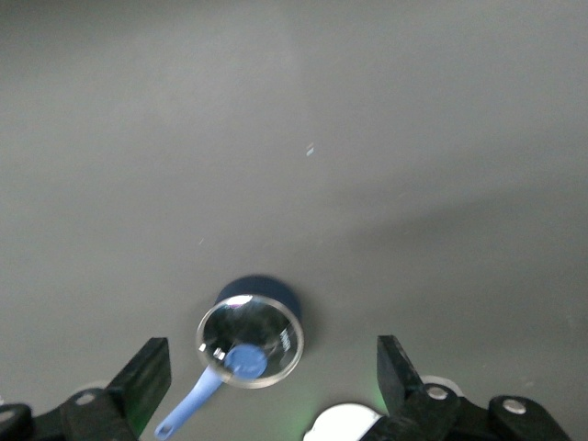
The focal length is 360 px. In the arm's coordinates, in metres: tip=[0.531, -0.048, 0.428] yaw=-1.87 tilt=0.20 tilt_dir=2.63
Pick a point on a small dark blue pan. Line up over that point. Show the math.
Small dark blue pan: at (253, 335)
Where the gripper would land: (301, 189)
Error right in the image ≈ -0.079 m
Error up in the image ≈ -0.220 m
Image right, in the arm's axes = (cos(yaw), sin(yaw)) = (cos(-1.87), sin(-1.87)) = (-0.295, -0.956)
Image up, in the arm's axes = (-sin(yaw), cos(yaw)) = (0.956, -0.295)
Move = error right × image right + error up × image up = -0.079 × (-0.295, -0.956) + (-0.220) × (0.956, -0.295) = (-0.187, 0.140) m
New position = tip + move = (0.531, -0.048) + (-0.187, 0.140) = (0.344, 0.092) m
Distance to move = √((-0.187)² + 0.140²) = 0.234 m
Lined up before moving (within 0.02 m)? 0.234 ≥ 0.02, so no
